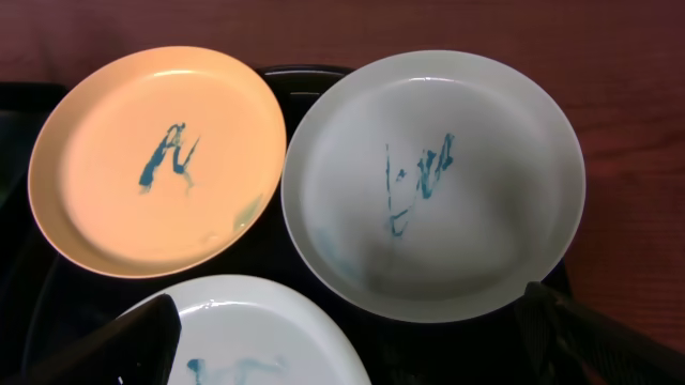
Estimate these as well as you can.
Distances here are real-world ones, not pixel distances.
The estimated distance from point (425, 30) to point (377, 128) is 14.4 cm.
The vector from point (397, 139) to point (284, 250) has a length of 10.9 cm.
Point (397, 139) lies at roughly 24.1 cm from the camera.
Measured in 3D, the distance from point (186, 301) to point (70, 156) is 14.9 cm.
Relative to the camera, point (425, 30) is deeper than point (284, 250) by 9.4 cm.
